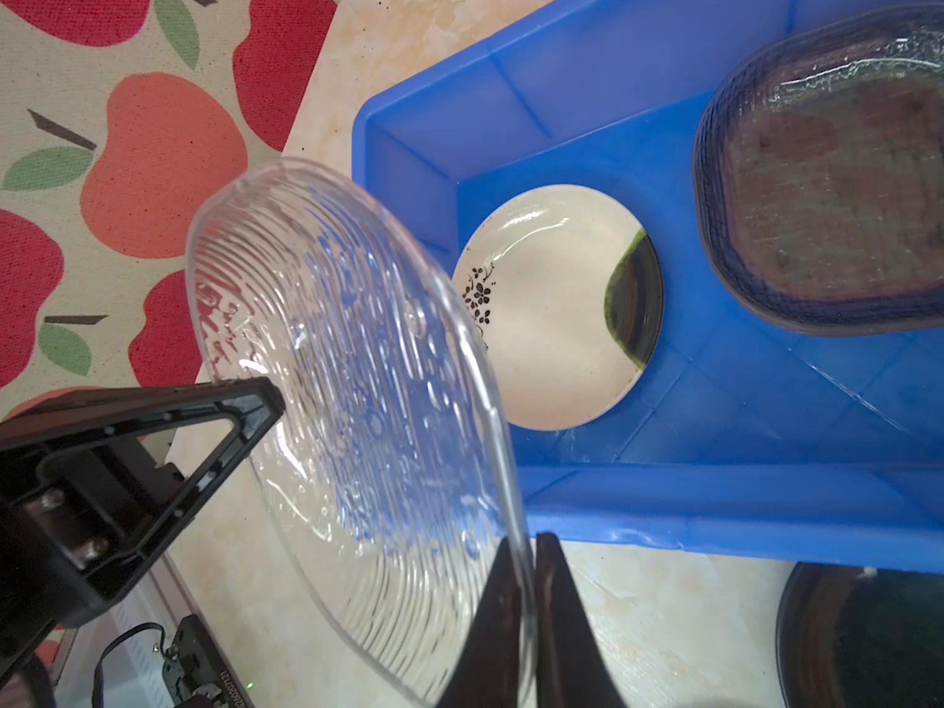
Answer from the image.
What distance along the pointing axis separates the jaws from the cream plate seen at <555, 269>?
A) 11 centimetres
B) 6 centimetres
C) 21 centimetres

C

Gripper aimed at the cream plate seen at <555, 269>, within 5 centimetres?
A) Yes
B) No

A

The gripper tips — how far from the blue plastic bin seen at <923, 451>?
A) 21 centimetres
B) 33 centimetres
C) 14 centimetres
D) 51 centimetres

A

